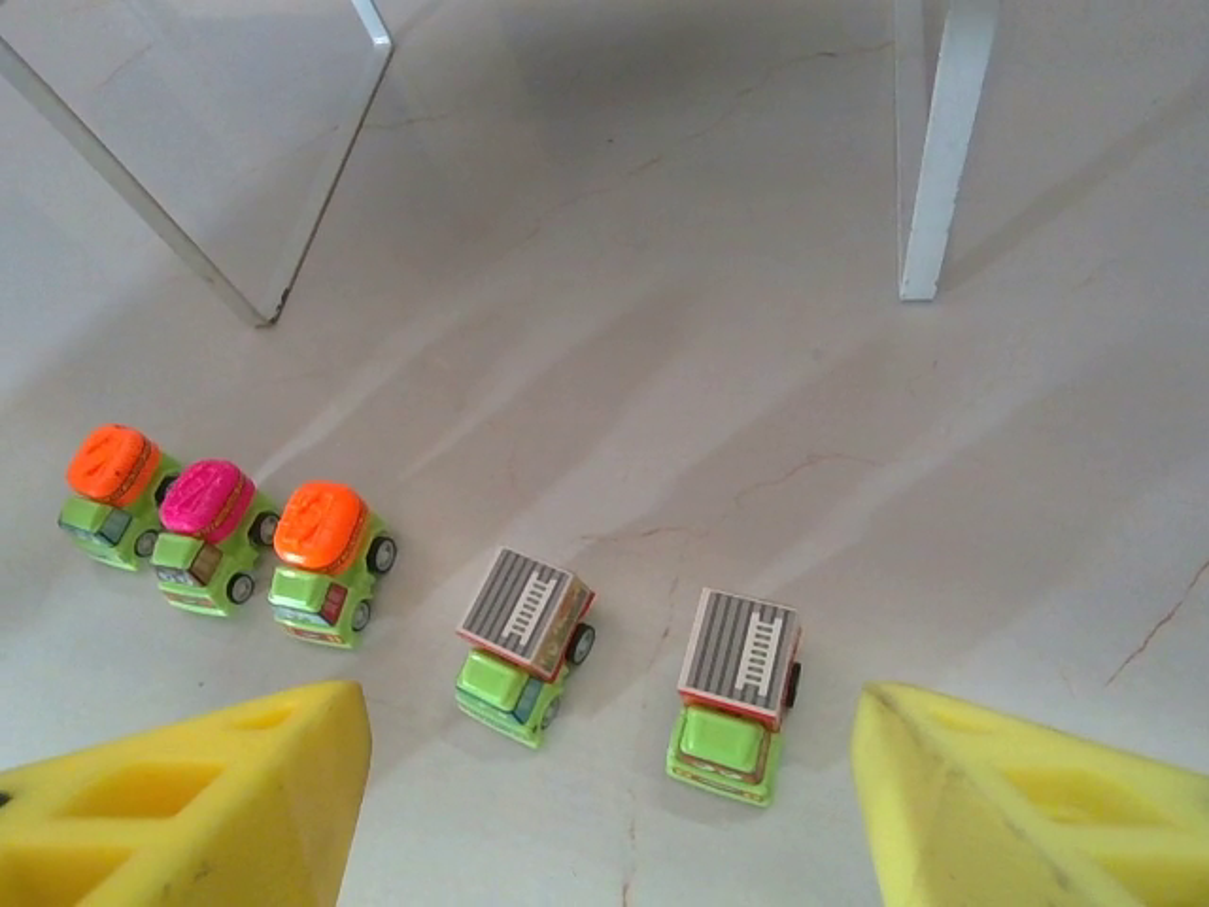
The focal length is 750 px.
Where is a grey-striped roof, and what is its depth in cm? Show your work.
Location: (745, 637)
Opposite edges: (728, 700), (754, 599)
Size in the image = sqrt((754 - 728)^2 + (700 - 599)^2) = 104 px
True size ≈ 2.6 cm
Distance from the camera = focal length * true size / size in the image = 750 * 2.6 / 104 = 18.8 cm
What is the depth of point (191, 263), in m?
0.304
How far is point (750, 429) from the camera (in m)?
0.260
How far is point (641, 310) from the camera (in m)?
0.296
